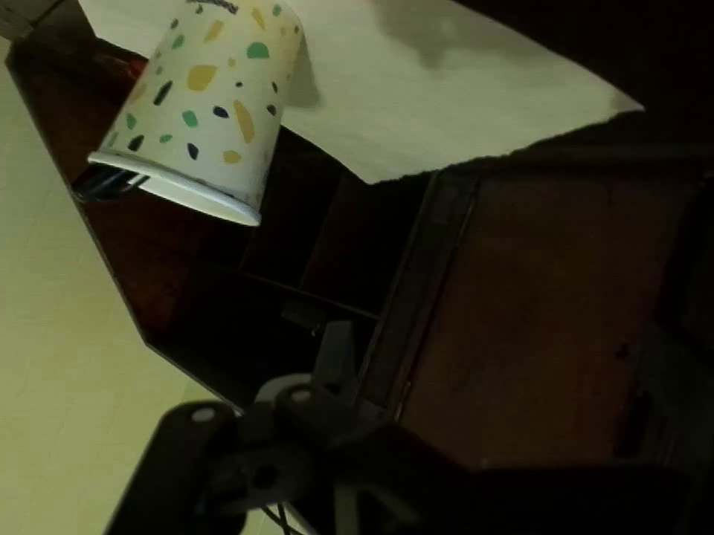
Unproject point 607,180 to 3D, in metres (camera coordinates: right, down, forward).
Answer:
(0.148, -0.052, 0.311)

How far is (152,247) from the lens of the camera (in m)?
0.656

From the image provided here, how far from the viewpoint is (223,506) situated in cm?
11.1

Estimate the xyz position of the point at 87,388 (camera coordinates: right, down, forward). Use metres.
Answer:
(-0.492, 0.223, 1.048)

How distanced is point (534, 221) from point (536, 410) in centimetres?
12.0

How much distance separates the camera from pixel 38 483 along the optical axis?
1.033 m

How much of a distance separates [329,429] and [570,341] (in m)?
0.225

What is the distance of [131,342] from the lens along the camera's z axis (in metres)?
1.078

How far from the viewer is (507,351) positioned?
1.055ft

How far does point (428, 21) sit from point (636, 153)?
0.460 feet

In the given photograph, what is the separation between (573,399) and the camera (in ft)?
0.916

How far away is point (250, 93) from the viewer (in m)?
0.276

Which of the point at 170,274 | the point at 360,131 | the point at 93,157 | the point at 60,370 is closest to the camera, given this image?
the point at 93,157

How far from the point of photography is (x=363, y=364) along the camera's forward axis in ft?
1.347

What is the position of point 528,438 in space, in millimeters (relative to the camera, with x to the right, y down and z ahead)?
(94, 94, 292)

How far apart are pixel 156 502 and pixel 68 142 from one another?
1.932 feet

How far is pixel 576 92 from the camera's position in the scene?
26.6 cm

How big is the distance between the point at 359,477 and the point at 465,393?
261mm

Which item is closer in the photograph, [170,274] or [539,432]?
[539,432]

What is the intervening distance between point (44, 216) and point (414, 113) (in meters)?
0.802

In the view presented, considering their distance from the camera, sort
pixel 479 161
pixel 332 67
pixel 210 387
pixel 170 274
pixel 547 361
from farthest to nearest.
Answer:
pixel 170 274, pixel 210 387, pixel 479 161, pixel 332 67, pixel 547 361

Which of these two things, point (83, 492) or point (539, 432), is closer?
point (539, 432)

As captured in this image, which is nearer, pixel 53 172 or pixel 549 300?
pixel 549 300
